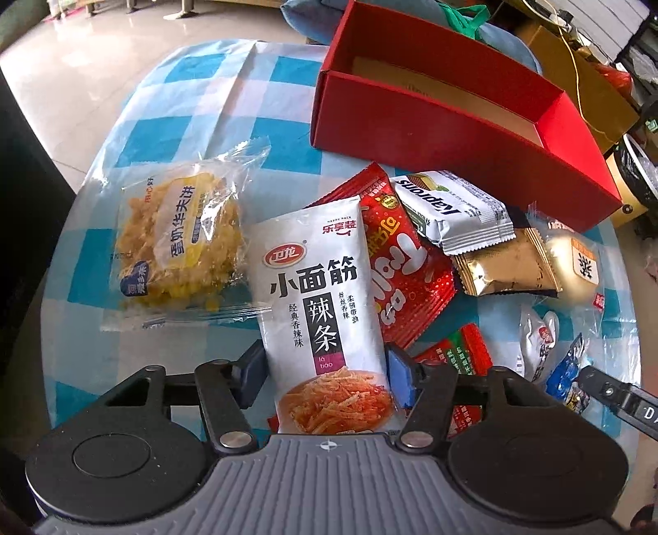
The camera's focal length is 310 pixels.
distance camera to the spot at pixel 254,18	75.6 centimeters
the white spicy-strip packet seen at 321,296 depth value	14.7 centimeters
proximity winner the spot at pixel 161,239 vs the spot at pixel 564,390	the spot at pixel 161,239
